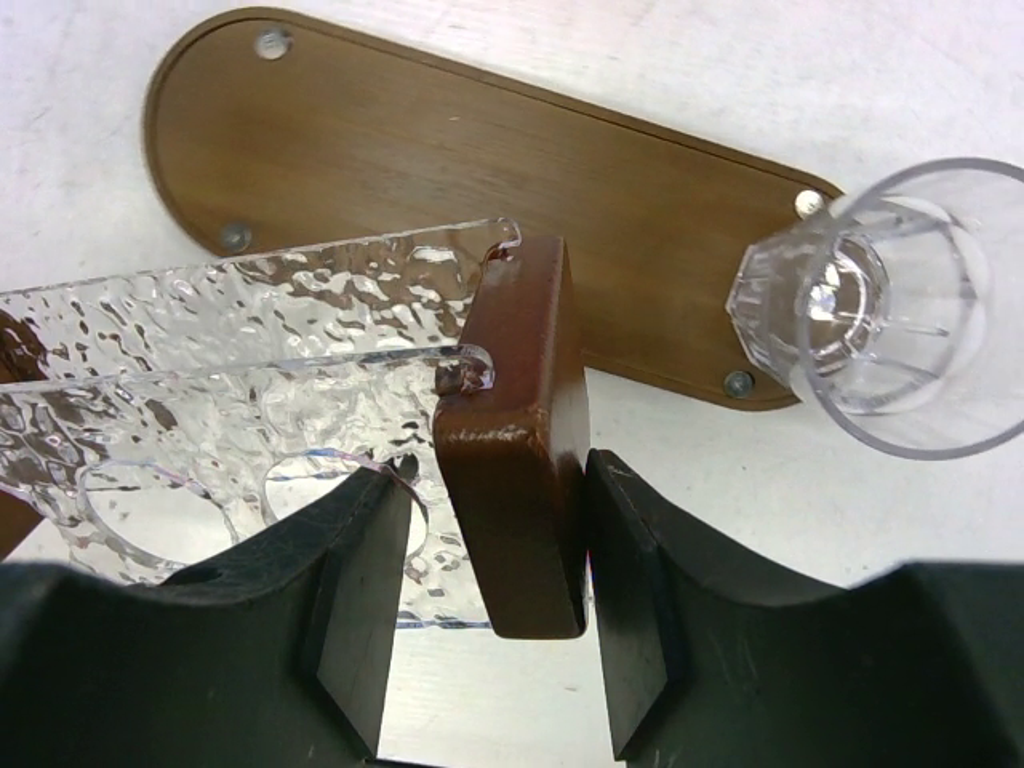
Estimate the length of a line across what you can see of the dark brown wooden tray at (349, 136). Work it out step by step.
True size: about 24.2 cm
Edges: (148, 100), (731, 277)
Size in pixels = sqrt((731 - 148)^2 + (277 - 100)^2) = 609 px
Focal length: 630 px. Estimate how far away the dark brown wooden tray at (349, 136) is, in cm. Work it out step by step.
Distance from the camera = focal length * true size / size in pixels = 630 * 24.2 / 609 = 25.0 cm
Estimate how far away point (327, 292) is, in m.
0.16
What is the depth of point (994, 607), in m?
0.03
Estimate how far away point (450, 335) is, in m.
0.16
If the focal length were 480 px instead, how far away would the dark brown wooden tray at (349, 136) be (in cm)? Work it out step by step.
Distance from the camera = focal length * true size / size in pixels = 480 * 24.2 / 609 = 19.1 cm
